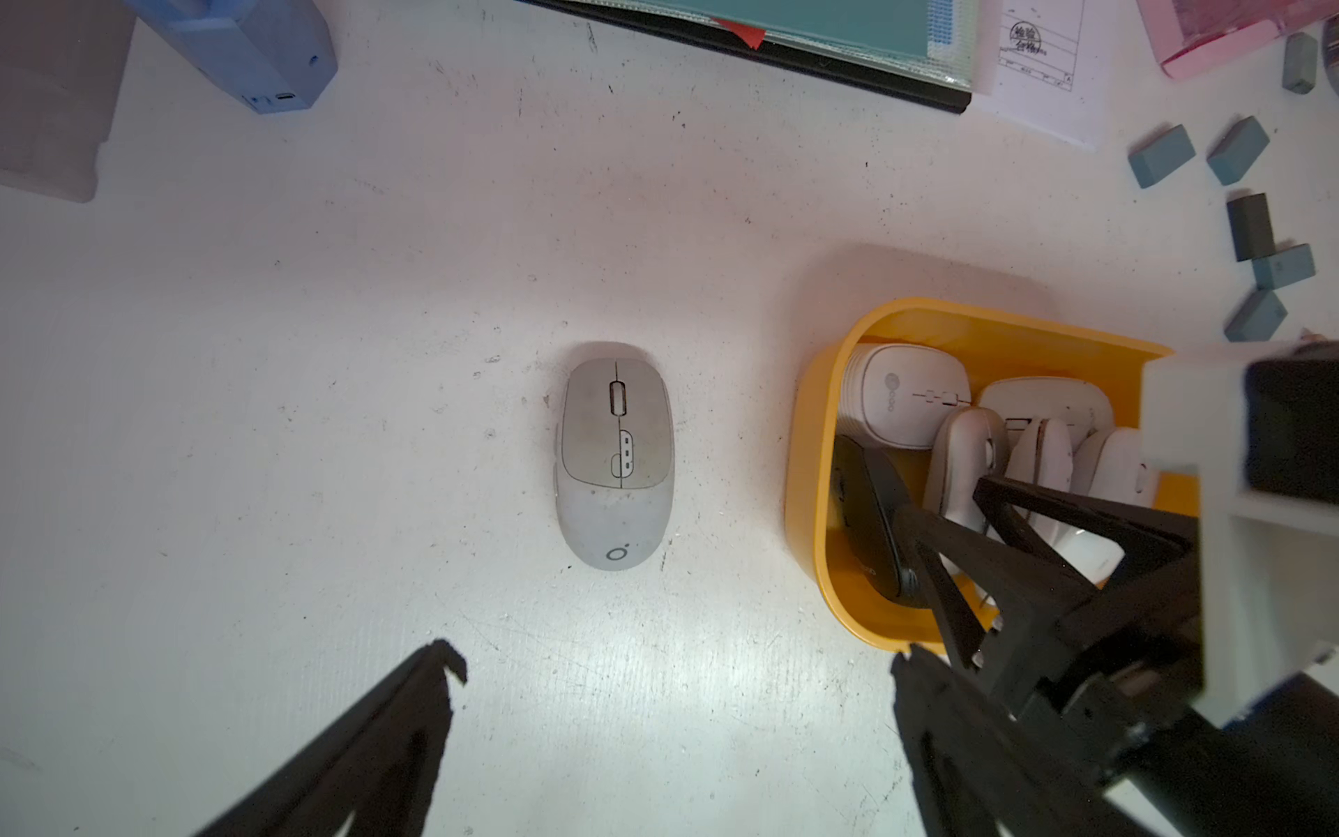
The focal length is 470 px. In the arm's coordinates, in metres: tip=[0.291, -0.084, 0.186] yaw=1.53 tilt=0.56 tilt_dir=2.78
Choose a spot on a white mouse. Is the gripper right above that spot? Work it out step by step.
White mouse: at (616, 425)
Spot straight below the gripper: (616, 535)
Offset right in the picture ≈ 0.000 m
Offset up in the picture ≈ 0.052 m
Picture right, in the arm's axes = (cos(yaw), sin(yaw)) = (cos(1.53), sin(1.53)) = (0.041, 0.999)
Picture up, in the arm's axes = (-sin(yaw), cos(yaw)) = (-0.999, 0.041)
Move = offset right * picture right + offset up * picture up = 0.000 * (0.041, 0.999) + 0.052 * (-0.999, 0.041) = (-0.052, 0.002) m
Goal = tip + move = (0.291, -0.084) + (-0.052, 0.002) = (0.239, -0.082) m
Distance to move = sqrt((-0.052)^2 + 0.002^2) = 0.052 m
Lined up (within 0.02 m)? 0.052 >= 0.02, so no
